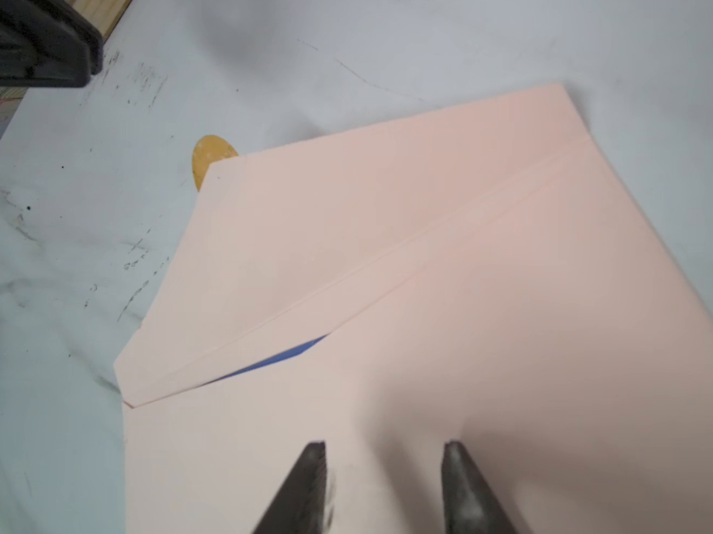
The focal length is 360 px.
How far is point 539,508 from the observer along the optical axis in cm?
8.3

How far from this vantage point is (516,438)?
89mm

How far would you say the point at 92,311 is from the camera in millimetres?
224

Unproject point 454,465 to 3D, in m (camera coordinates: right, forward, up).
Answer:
(0.024, 0.086, -0.044)

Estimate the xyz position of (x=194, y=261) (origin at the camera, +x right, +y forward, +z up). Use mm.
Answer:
(-75, 176, 3)

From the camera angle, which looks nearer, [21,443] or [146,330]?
[146,330]

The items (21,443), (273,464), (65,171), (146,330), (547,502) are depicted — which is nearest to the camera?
(547,502)

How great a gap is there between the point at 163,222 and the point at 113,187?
0.240 ft

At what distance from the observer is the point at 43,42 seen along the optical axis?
0.115m

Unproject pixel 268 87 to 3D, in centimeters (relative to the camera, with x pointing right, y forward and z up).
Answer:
(-4.1, 17.6, 8.0)

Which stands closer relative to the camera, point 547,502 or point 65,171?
point 547,502

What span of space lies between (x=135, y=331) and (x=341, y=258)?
0.426ft

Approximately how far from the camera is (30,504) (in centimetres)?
21.4

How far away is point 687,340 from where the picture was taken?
0.075m

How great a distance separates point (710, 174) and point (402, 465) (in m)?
0.103

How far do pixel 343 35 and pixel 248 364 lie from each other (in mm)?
133

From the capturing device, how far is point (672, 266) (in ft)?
0.257

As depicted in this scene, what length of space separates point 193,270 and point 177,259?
16 mm

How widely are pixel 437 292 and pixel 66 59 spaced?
13.4 cm

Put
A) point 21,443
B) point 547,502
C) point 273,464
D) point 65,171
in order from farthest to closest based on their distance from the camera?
point 65,171 > point 21,443 > point 273,464 > point 547,502

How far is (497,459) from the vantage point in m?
0.090

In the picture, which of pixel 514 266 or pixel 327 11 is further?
pixel 327 11

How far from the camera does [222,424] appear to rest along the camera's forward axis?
144 millimetres
